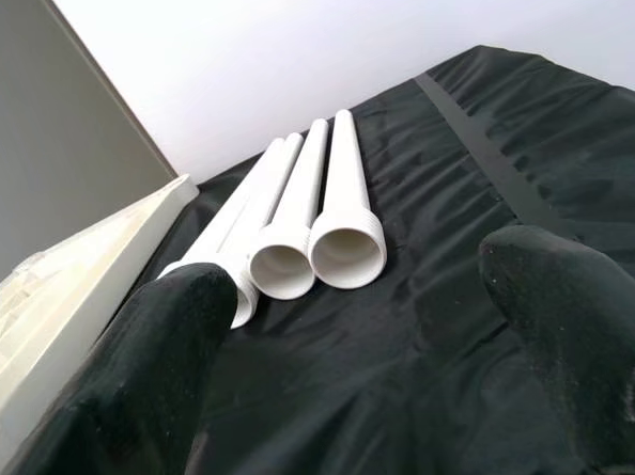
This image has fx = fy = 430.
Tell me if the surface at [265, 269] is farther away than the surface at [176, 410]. Yes
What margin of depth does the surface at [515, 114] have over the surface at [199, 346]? 28.8 cm
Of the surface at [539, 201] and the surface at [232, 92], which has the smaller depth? The surface at [539, 201]
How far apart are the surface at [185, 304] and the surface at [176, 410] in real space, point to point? 1.8 cm
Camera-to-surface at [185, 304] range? 8.0 cm
